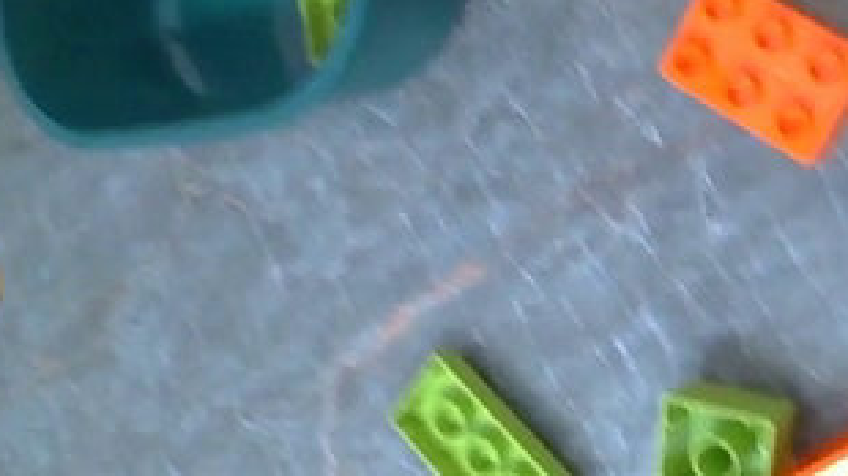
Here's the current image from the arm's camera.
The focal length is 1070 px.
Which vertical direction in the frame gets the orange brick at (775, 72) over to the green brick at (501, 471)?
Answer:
down
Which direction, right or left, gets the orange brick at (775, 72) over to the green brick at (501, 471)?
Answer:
left
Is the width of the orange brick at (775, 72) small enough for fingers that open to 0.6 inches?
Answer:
Nope.
